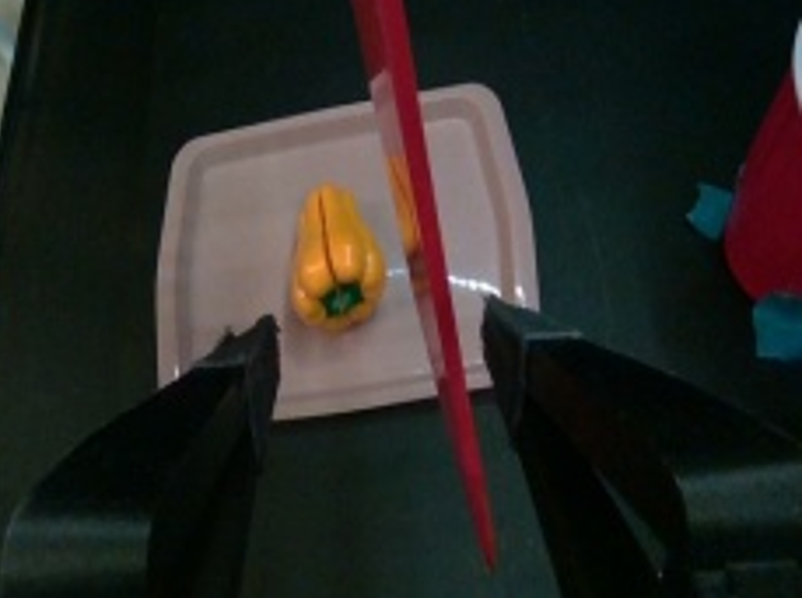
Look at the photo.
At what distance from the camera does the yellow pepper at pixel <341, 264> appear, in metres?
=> I'd say 0.292 metres.
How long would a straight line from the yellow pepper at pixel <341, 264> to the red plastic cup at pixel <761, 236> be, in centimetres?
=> Close to 21.0 centimetres.
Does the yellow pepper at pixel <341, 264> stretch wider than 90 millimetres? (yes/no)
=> No
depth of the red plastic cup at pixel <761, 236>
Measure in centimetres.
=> Approximately 27.0 centimetres.
